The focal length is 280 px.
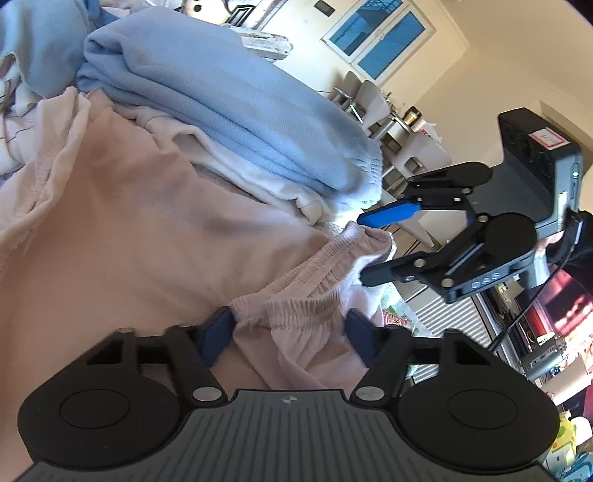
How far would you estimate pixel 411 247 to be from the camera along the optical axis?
1.50 meters

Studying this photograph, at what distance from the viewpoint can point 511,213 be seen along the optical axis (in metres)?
0.16

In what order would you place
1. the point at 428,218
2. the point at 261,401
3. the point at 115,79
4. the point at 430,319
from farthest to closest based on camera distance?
the point at 428,218
the point at 430,319
the point at 115,79
the point at 261,401

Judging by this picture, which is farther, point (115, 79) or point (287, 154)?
point (287, 154)

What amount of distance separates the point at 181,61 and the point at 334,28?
11.400ft

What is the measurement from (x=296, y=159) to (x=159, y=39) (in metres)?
0.17

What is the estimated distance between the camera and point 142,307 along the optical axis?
0.383 ft

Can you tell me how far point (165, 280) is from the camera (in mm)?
134

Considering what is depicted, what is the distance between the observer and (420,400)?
0.05 metres

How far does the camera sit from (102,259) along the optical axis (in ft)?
0.38

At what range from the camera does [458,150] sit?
2.67 meters

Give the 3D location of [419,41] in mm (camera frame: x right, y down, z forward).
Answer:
(1786, -2803, 2657)

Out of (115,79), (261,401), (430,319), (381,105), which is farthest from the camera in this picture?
(381,105)

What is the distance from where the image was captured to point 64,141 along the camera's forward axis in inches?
3.84

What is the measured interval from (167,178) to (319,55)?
348.7 centimetres

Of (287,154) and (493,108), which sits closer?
(287,154)

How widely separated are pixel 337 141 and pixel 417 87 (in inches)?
157.61

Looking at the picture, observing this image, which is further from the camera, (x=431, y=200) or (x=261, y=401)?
(x=431, y=200)

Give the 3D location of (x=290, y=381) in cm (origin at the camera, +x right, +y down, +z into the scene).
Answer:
(0.1, 6.5, 12.5)

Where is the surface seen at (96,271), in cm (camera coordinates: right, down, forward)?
(-9.1, 1.1, 11.0)

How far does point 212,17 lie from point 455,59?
3.69 metres

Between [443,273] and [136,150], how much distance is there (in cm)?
21.5

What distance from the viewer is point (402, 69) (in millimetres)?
2950
